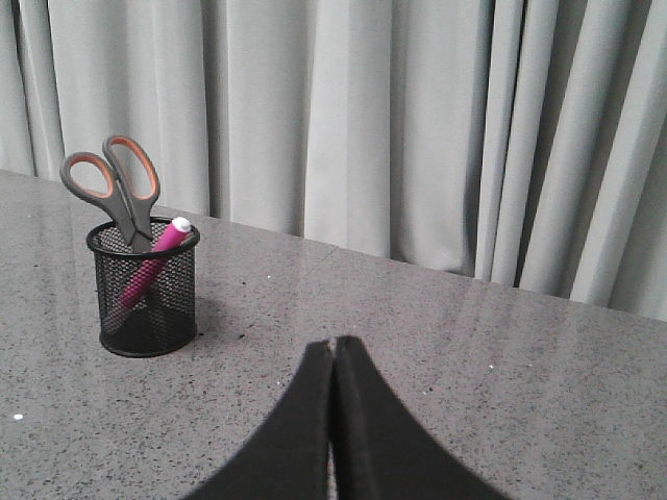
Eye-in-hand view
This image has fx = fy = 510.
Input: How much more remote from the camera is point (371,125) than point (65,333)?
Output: 19.5 centimeters behind.
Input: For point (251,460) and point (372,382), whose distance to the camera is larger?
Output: Point (372,382) is deeper.
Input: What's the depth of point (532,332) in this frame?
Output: 54.5 centimeters from the camera.
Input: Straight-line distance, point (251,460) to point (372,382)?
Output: About 2.8 centimeters.
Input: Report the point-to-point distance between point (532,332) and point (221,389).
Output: About 33.0 centimeters, straight-line.
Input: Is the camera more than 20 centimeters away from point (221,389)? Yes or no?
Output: Yes
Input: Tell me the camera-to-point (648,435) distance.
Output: 40.7 centimeters from the camera.
